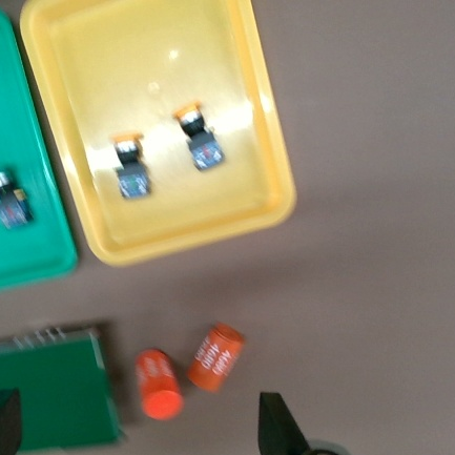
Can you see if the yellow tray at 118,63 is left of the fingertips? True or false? true
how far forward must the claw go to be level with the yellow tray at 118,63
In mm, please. roughly 367 mm
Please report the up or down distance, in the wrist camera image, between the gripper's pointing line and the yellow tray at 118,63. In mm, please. up by 254 mm
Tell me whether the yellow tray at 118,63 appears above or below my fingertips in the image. above
